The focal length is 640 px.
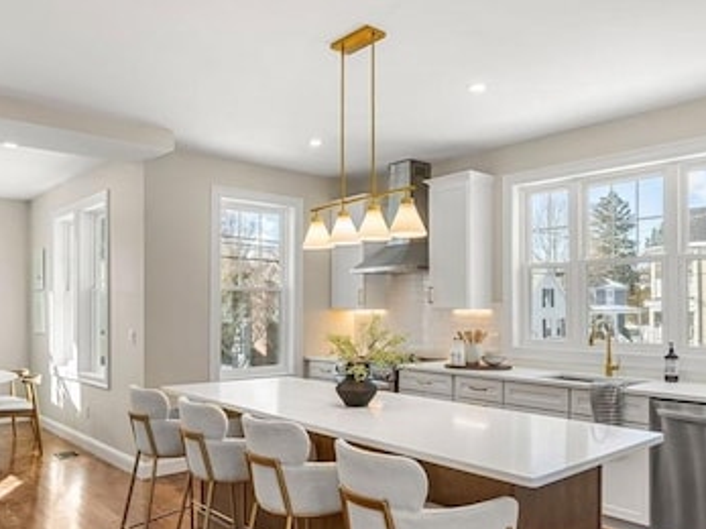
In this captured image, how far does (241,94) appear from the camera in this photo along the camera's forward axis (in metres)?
4.23

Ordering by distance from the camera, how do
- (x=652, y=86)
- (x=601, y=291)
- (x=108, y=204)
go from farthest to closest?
(x=108, y=204)
(x=601, y=291)
(x=652, y=86)

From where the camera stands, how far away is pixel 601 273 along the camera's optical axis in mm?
4593

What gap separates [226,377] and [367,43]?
3546mm

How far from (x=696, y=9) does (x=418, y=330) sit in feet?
12.0

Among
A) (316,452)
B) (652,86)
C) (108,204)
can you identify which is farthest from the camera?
(108,204)

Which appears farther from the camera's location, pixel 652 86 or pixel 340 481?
pixel 652 86

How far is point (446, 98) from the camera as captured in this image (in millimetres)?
4155

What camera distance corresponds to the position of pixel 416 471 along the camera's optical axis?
189 centimetres

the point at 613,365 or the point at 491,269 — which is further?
the point at 491,269

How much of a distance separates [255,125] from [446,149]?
5.22 feet

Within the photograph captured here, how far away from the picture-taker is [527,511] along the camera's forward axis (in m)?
2.21

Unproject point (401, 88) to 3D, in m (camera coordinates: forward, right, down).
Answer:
(4.02, 0.32, -1.08)

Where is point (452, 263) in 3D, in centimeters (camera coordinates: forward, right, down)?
(524, 84, 0)

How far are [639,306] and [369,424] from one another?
2555 mm

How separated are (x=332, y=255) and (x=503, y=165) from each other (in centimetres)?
217

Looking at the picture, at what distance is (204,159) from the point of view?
5.84 metres

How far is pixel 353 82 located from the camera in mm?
3949

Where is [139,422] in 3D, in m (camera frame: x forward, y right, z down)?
(3.40, -1.09, 0.82)

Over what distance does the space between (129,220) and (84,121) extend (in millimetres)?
1167

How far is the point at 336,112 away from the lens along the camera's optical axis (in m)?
4.53

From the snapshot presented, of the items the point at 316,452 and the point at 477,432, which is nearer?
the point at 477,432

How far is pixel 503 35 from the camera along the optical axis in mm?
3220
